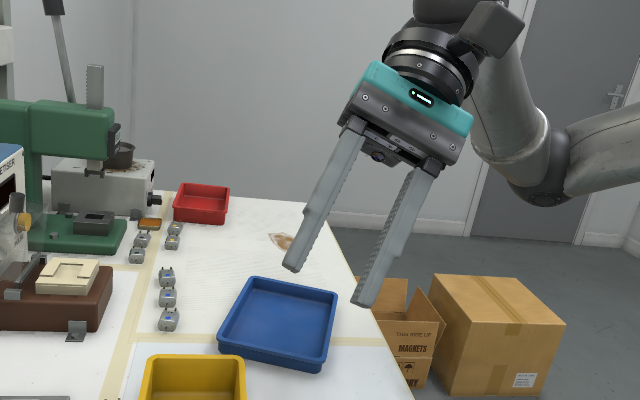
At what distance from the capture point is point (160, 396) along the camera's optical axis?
0.474 metres

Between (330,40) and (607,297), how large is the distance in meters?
2.040

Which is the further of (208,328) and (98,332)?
(208,328)

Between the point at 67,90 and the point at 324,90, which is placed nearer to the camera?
the point at 67,90

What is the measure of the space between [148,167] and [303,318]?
43.4 centimetres

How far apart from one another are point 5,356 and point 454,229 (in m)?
2.910

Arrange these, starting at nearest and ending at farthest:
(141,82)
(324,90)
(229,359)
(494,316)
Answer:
(229,359) < (494,316) < (141,82) < (324,90)

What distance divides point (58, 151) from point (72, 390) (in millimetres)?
343

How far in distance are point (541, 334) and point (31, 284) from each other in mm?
1590

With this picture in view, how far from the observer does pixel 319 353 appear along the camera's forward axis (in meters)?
0.575

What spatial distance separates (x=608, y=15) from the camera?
9.329 feet

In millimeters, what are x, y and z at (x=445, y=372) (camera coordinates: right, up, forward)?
(442, -608, 1727)

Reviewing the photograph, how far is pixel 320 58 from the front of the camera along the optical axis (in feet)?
8.625

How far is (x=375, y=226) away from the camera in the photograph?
3.039 meters

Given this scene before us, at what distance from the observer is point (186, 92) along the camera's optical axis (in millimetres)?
2565

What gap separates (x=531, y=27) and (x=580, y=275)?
4.812ft

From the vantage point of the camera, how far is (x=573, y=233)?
3.360 meters

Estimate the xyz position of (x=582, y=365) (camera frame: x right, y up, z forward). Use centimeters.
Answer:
(107.4, -67.7, 200.4)

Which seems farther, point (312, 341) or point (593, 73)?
point (593, 73)

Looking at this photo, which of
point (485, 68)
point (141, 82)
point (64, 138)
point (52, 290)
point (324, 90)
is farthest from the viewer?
point (324, 90)

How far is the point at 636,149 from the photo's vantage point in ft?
1.496

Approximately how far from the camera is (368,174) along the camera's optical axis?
9.583 ft

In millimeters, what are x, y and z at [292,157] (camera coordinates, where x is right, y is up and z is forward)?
(-157, 243, 2797)
